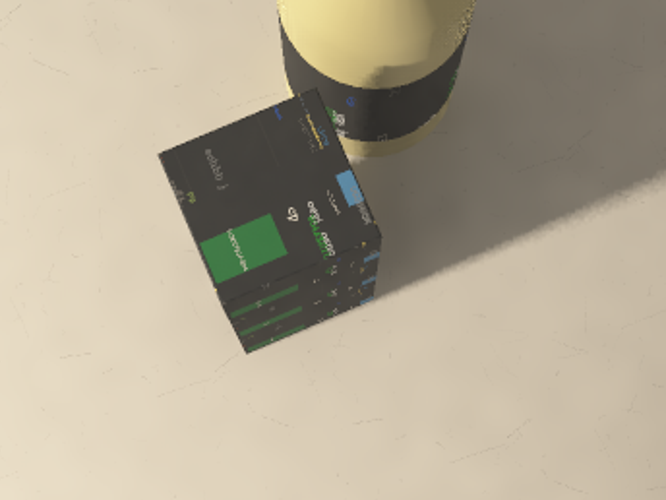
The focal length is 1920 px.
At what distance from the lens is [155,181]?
995mm

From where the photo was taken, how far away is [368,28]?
759 mm

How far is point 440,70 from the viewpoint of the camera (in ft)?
2.81

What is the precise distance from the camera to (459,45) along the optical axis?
0.85m

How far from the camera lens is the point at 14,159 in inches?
39.24

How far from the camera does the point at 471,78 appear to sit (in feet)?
3.29

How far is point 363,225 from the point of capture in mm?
775
